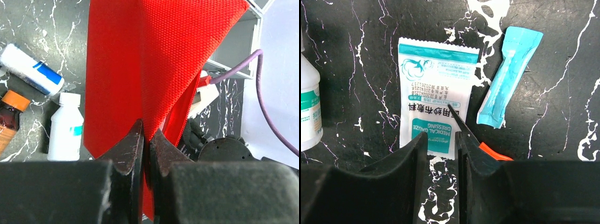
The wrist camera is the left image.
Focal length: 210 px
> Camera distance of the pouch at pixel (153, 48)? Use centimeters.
10.8
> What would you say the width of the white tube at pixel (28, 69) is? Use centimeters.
3.1
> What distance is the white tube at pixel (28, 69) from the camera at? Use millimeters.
262
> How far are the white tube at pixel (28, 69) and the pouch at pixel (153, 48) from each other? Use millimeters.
220
